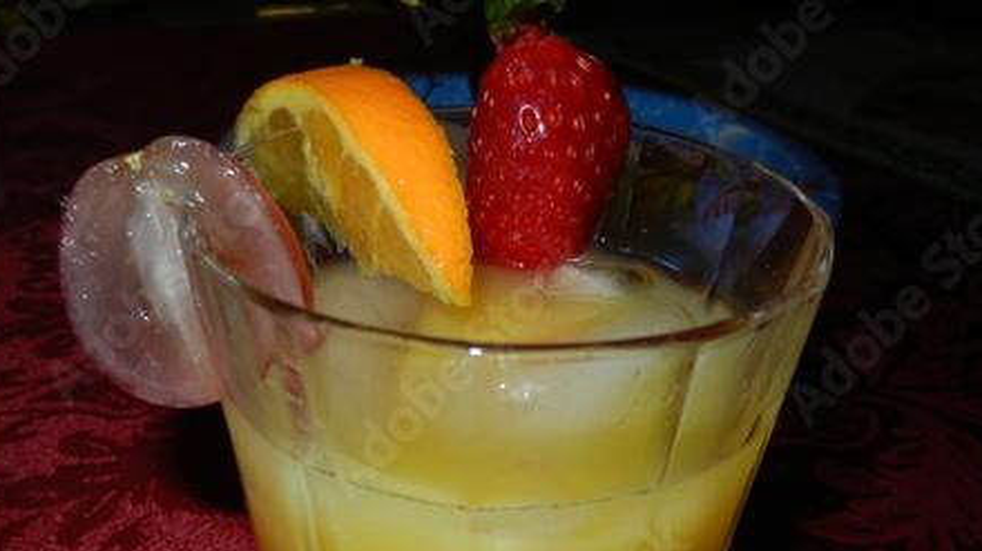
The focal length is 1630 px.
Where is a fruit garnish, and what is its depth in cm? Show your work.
Position in the image: (152, 262)
Edge pixels: (119, 382), (213, 146)
Span in the image = √((213 − 119)² + (382 − 146)²) = 254 px
Actual span ≈ 3.4 cm
Depth = focal length × actual span / span in the image = 1630 × 3.4 / 254 = 21.8 cm
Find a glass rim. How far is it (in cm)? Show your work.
Position in the image: (547, 346)
Edge pixels: (190, 253), (829, 271)
Span in the image = √((829 − 190)² + (271 − 253)²) = 639 px
Actual span ≈ 7.7 cm
Depth = focal length × actual span / span in the image = 1630 × 7.7 / 639 = 19.6 cm
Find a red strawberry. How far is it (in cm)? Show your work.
Position in the image: (543, 150)
Edge pixels: (525, 266), (556, 36)
Span in the image = √((556 − 525)² + (266 − 36)²) = 232 px
Actual span ≈ 3.2 cm
Depth = focal length × actual span / span in the image = 1630 × 3.2 / 232 = 22.5 cm
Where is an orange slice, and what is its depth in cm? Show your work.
Position in the image: (367, 172)
Edge pixels: (275, 81), (469, 302)
Span in the image = √((469 − 275)² + (302 − 81)²) = 294 px
Actual span ≈ 4.0 cm
Depth = focal length × actual span / span in the image = 1630 × 4.0 / 294 = 22.2 cm
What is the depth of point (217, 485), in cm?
29.1
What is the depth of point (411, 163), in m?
0.22
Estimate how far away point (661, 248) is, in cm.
26.1
